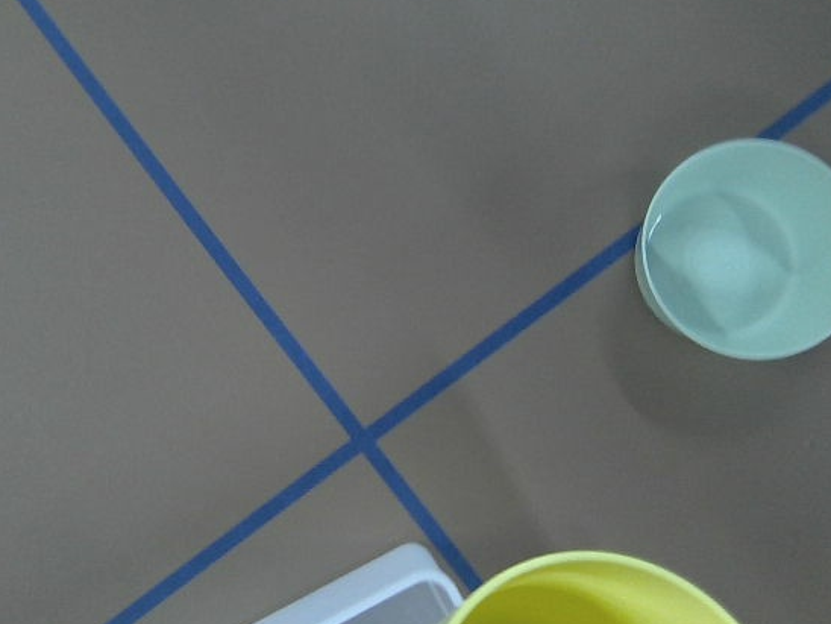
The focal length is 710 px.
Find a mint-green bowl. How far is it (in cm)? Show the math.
Position in the image: (740, 258)
Edge pixels: (740, 140), (740, 357)
Size in pixels = 357 − 140 = 217 px
Actual size ≈ 11.7 cm
Distance = focal length × actual size ÷ size in pixels = 710 × 11.7 ÷ 217 = 38.3 cm
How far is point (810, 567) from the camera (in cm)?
40.0
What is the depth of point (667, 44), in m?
0.420
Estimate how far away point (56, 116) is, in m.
0.433
